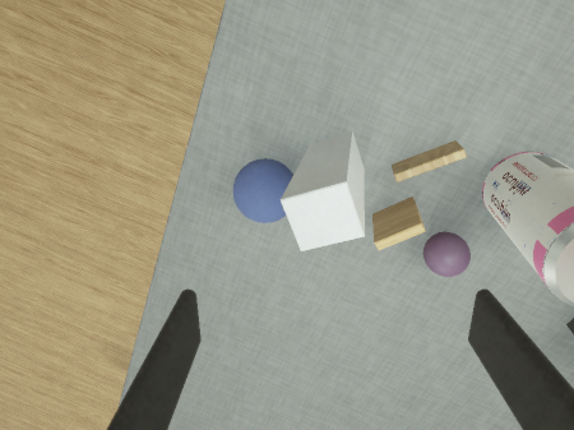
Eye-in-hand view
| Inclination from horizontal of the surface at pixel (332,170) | 90 degrees |
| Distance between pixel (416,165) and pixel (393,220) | 5.1 cm |
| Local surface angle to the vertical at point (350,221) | 89 degrees |
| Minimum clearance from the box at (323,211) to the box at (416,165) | 2.4 cm |
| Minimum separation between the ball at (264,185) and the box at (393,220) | 7.2 cm |
